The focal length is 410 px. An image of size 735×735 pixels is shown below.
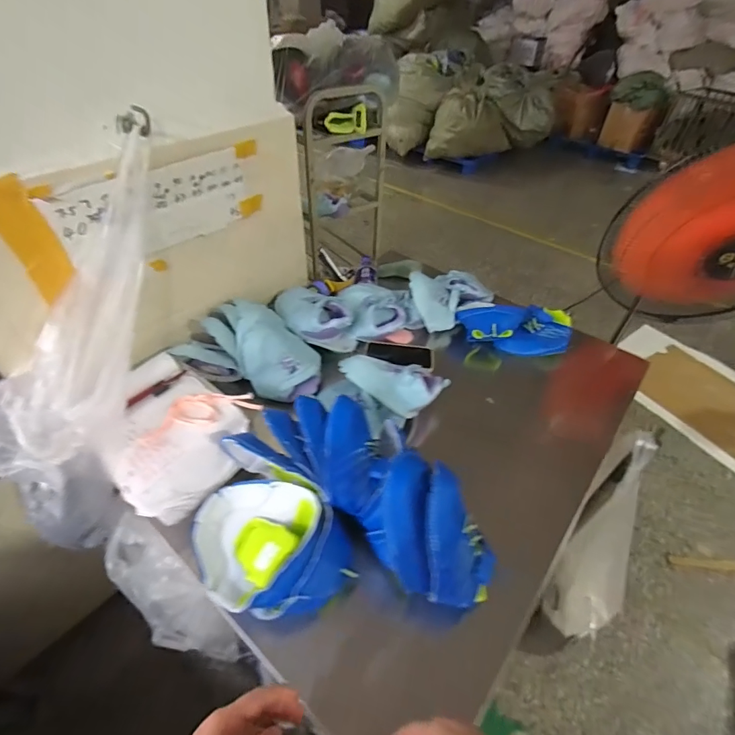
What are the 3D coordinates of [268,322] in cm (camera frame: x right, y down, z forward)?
(-21.5, -9.8, 89.0)

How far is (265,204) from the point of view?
878 mm

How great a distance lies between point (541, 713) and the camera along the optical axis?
43.08 inches

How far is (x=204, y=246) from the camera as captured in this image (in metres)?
0.821

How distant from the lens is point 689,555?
1453 mm

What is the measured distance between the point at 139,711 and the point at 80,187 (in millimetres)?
1261

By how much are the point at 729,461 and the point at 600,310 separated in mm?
990

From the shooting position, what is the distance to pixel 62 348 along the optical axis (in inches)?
24.84

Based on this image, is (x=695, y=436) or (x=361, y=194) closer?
(x=361, y=194)

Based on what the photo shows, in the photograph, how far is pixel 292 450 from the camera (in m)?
0.621

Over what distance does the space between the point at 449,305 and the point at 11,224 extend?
845 mm

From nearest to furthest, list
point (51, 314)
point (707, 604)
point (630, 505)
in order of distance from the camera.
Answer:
point (51, 314) < point (630, 505) < point (707, 604)

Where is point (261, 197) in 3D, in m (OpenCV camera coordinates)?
(-0.223, -0.355, 0.859)

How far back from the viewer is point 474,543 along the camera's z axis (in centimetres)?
57.2

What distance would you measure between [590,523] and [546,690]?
564 mm

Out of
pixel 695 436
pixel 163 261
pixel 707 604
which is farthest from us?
pixel 695 436

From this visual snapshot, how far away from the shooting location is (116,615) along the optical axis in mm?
1216

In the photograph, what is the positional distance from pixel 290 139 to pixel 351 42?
1.680 ft

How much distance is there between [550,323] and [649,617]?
40.83 inches

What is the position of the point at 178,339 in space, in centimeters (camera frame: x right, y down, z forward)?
(-39.5, -5.8, 85.7)

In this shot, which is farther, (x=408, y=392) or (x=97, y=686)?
(x=97, y=686)

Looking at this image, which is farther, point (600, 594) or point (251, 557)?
point (600, 594)

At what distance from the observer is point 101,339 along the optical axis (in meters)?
0.682
